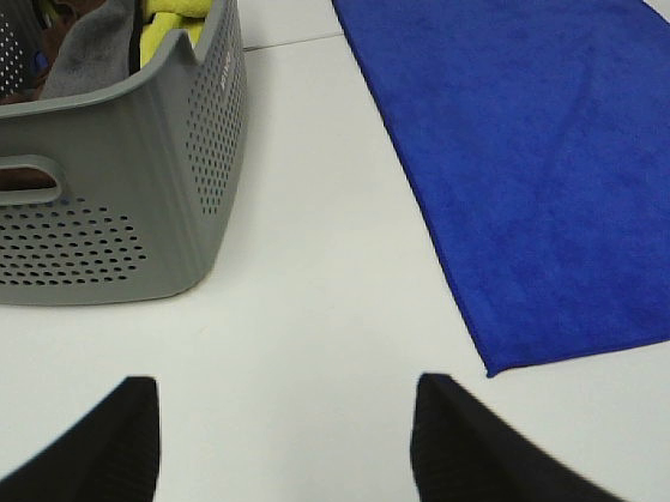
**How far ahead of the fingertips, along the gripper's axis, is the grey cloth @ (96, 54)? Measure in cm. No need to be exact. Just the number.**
41

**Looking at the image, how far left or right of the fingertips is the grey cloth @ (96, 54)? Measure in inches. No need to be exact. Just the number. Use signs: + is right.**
-6

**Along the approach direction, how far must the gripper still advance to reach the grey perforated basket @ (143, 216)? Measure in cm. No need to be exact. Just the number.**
27

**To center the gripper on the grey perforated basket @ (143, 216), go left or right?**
left

